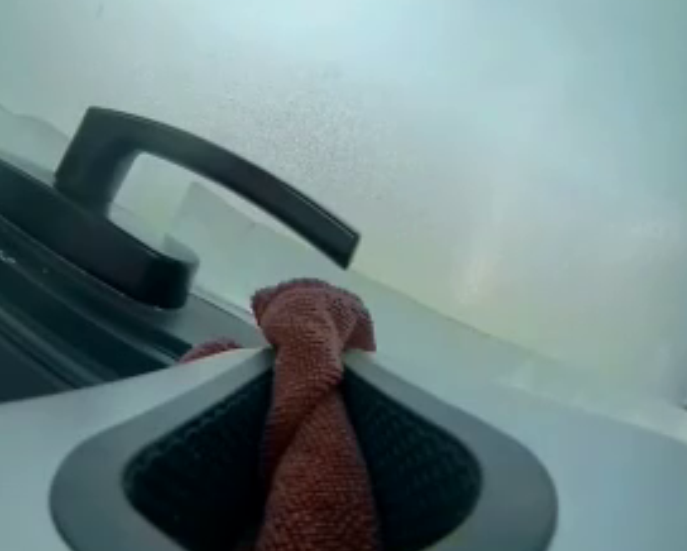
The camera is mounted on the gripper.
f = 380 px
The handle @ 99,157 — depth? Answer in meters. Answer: 0.130 meters, roughly.
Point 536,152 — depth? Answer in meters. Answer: 0.169 meters, roughly.
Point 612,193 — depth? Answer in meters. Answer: 0.174 meters, roughly.
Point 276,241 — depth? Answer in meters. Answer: 0.171 meters, roughly.
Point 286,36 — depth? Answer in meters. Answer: 0.155 meters, roughly.
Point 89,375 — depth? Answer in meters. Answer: 0.107 meters, roughly.
